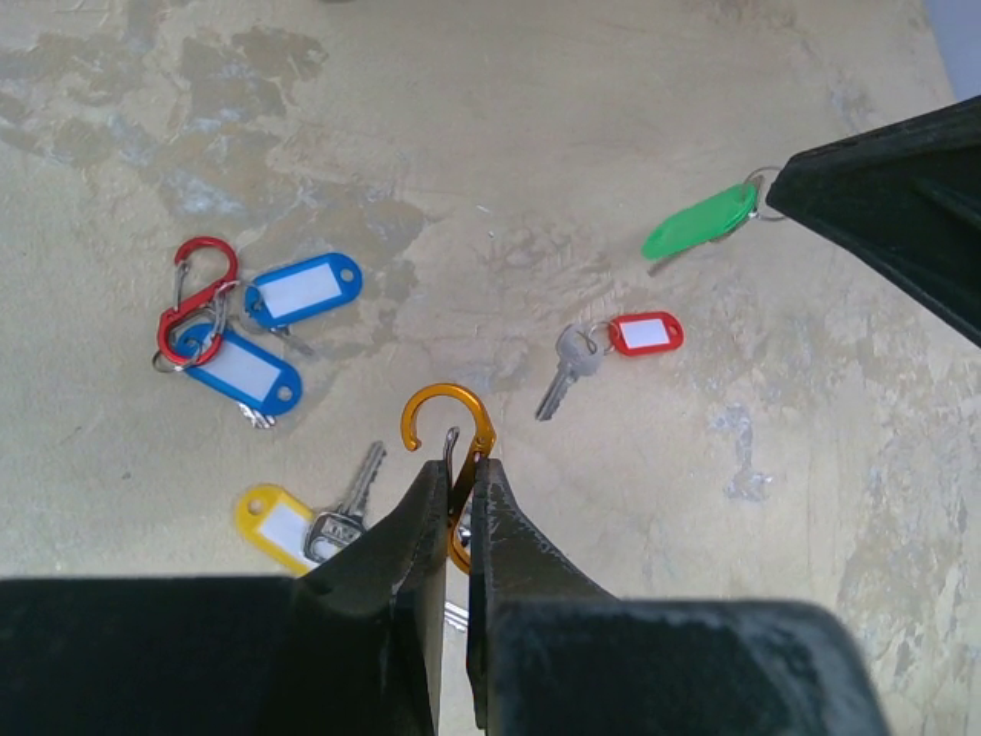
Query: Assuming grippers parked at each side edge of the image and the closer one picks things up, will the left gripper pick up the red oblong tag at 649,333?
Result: No
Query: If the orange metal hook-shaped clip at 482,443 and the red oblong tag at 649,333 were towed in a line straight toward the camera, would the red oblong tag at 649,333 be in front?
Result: No
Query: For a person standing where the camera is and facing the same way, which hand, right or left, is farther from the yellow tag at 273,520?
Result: Right
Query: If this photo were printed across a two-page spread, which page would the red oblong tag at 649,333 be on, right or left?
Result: Right
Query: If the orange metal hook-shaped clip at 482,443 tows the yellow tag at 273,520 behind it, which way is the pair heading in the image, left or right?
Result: Right
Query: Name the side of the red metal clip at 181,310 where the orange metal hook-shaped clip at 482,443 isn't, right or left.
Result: Left
